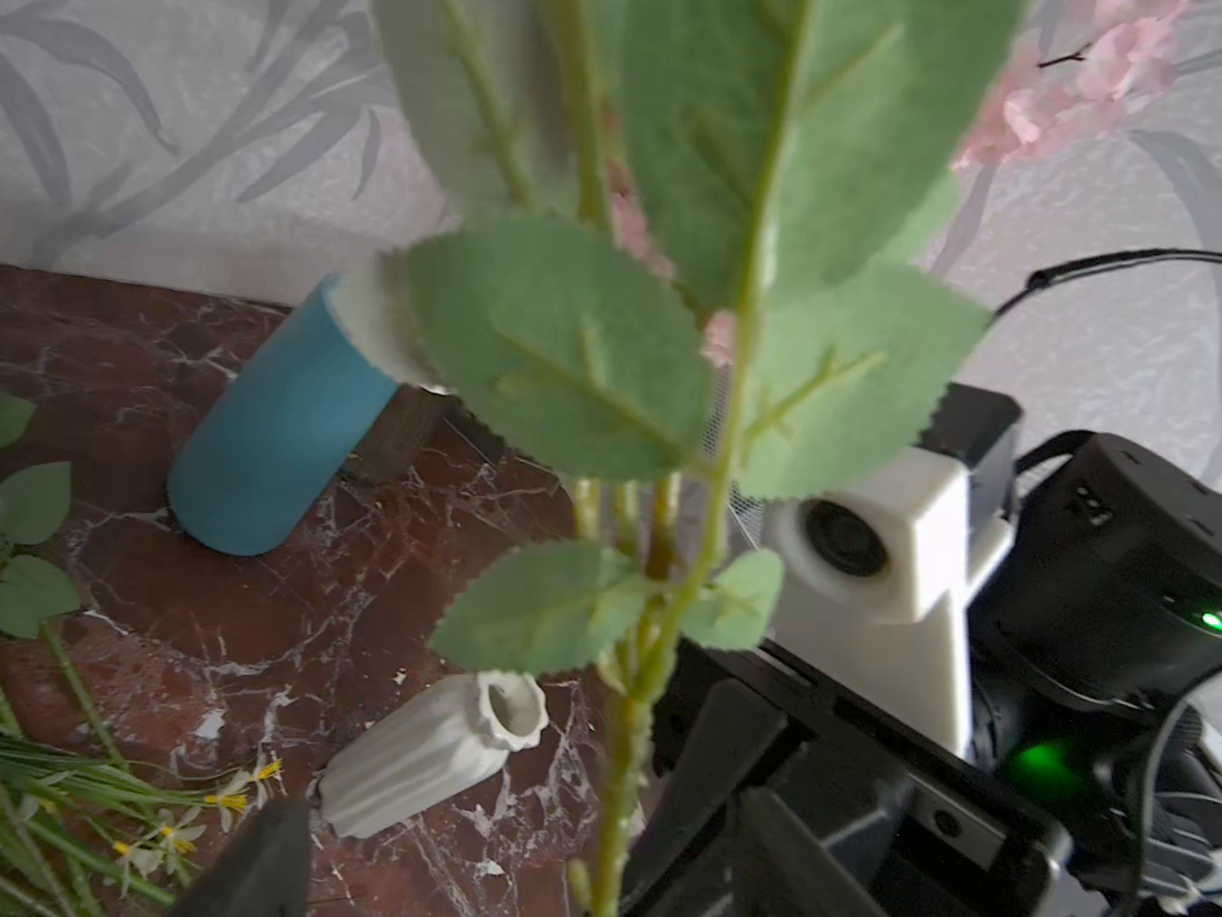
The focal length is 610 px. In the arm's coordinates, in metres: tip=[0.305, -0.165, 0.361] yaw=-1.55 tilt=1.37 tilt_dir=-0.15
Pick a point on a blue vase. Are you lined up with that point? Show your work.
Blue vase: pixel (298, 409)
Spot straight below the gripper: below the image
Error right in the image ≈ -0.024 m
Error up in the image ≈ 0.277 m
Image right, in the arm's axes = (cos(yaw), sin(yaw)) = (cos(-1.55), sin(-1.55)) = (0.021, -1.000)
Image up, in the arm's axes = (-sin(yaw), cos(yaw)) = (1.000, 0.021)
Move = error right * image right + error up * image up = -0.024 * (0.021, -1.000) + 0.277 * (1.000, 0.021) = (0.276, 0.030) m
Goal = tip + move = (0.305, -0.165) + (0.276, 0.030) = (0.581, -0.135) m
Length of the move = sqrt(0.276^2 + 0.030^2) = 0.278 m
Lined up (within 0.02 m)? 0.278 >= 0.02, so no
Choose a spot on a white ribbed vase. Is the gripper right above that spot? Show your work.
White ribbed vase: pixel (437, 748)
Spot straight below the gripper: below the image
Error right in the image ≈ 0.121 m
Error up in the image ≈ 0.127 m
Image right, in the arm's axes = (cos(yaw), sin(yaw)) = (cos(-1.55), sin(-1.55)) = (0.021, -1.000)
Image up, in the arm's axes = (-sin(yaw), cos(yaw)) = (1.000, 0.021)
Move = error right * image right + error up * image up = 0.121 * (0.021, -1.000) + 0.127 * (1.000, 0.021) = (0.130, -0.118) m
Goal = tip + move = (0.305, -0.165) + (0.130, -0.118) = (0.435, -0.283) m
Length of the move = sqrt(0.130^2 + (-0.118)^2) = 0.176 m
Lined up (within 0.02 m)? 0.176 >= 0.02, so no
